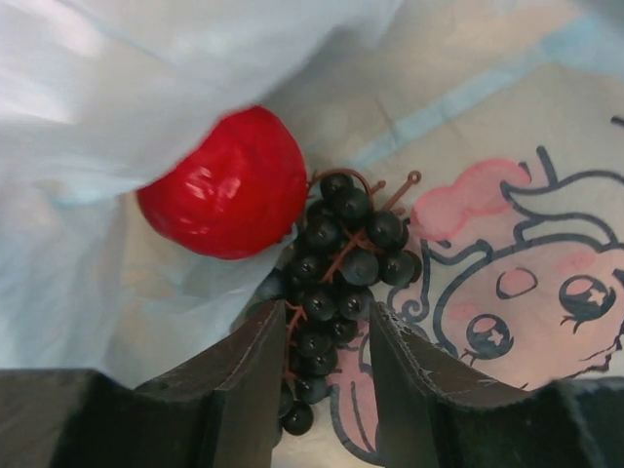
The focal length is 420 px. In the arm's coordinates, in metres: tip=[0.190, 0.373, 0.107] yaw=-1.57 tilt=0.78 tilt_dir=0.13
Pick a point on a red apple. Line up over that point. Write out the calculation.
Red apple: at (224, 195)
Spot straight below the gripper: (341, 292)
Offset right in the picture ~ -0.036 m
Offset up in the picture ~ 0.042 m
Picture right, in the arm's axes = (cos(yaw), sin(yaw)) = (cos(-1.57), sin(-1.57)) = (0.001, -1.000)
Picture up, in the arm's axes = (-sin(yaw), cos(yaw)) = (1.000, 0.001)
Move = offset right * picture right + offset up * picture up = -0.036 * (0.001, -1.000) + 0.042 * (1.000, 0.001) = (0.042, 0.036) m
Target = tip + move = (0.190, 0.373) + (0.042, 0.036) = (0.232, 0.409) m
Length of the move = sqrt(0.042**2 + 0.036**2) = 0.055 m
Lined up already (within 0.02 m)? 0.055 >= 0.02, so no
